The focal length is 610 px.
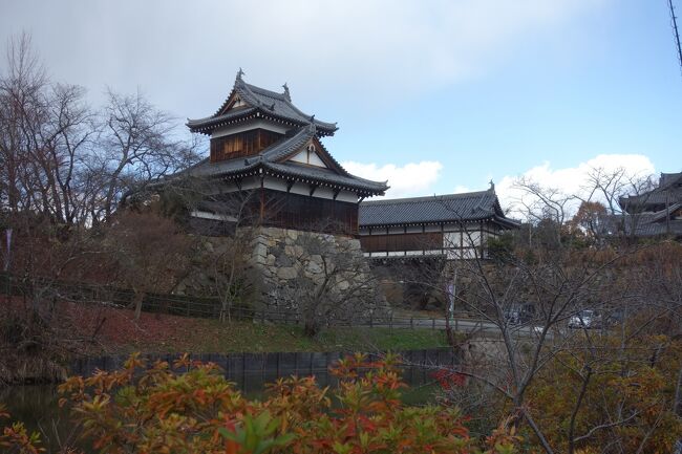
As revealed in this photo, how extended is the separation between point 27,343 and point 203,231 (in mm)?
8923

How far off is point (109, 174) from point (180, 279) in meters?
4.00

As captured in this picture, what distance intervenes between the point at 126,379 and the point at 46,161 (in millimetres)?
15526

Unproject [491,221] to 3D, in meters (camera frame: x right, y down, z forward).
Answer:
(7.08, -0.25, 28.83)

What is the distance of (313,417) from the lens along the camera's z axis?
9.39ft

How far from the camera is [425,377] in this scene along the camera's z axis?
682 inches

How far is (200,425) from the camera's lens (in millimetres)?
2396

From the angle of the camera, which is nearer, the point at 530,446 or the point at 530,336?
the point at 530,446

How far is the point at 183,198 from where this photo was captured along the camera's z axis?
20906 millimetres

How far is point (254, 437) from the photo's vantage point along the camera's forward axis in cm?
138

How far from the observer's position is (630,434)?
17.6 feet

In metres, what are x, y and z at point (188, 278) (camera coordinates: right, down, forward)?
(-5.15, 1.74, 20.69)

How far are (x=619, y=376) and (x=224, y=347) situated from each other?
13.0 meters

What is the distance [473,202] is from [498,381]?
2292cm

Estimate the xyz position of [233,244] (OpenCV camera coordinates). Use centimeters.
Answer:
(-350, 58, 1992)

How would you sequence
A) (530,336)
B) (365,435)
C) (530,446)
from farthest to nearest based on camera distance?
(530,336), (530,446), (365,435)

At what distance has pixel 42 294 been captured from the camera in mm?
12961

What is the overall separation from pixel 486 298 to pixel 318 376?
1214 centimetres

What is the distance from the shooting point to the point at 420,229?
29.4 m

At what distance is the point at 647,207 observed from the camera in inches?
1348

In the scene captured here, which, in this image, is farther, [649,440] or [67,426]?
[67,426]

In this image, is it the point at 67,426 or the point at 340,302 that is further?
the point at 340,302

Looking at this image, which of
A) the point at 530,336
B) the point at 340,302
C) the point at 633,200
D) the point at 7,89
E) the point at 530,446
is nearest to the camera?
the point at 530,446
